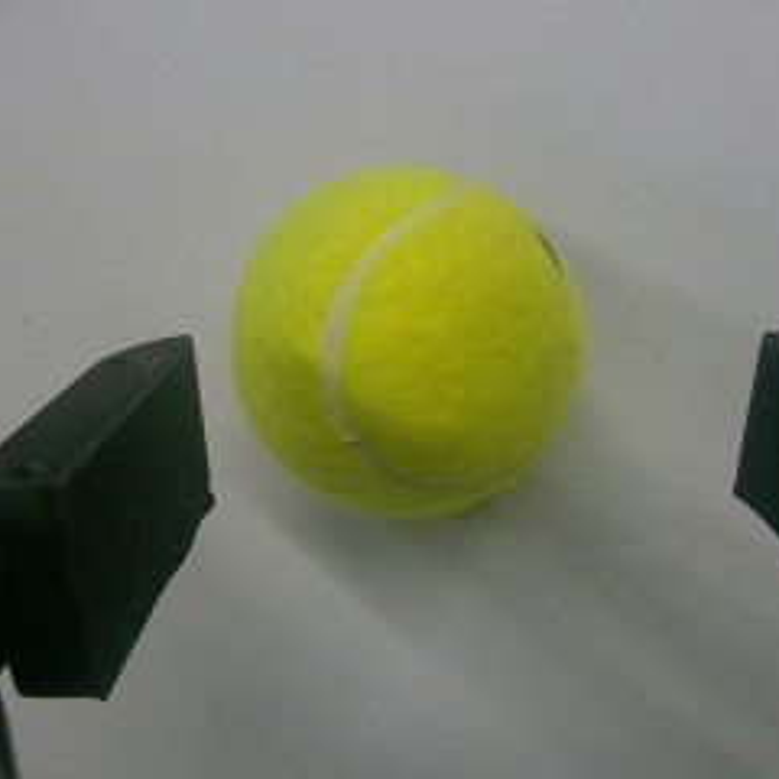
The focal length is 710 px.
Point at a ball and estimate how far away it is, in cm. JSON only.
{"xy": [410, 342], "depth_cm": 10.5}
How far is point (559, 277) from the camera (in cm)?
12.1
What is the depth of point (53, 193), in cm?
22.5
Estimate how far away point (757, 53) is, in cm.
19.2
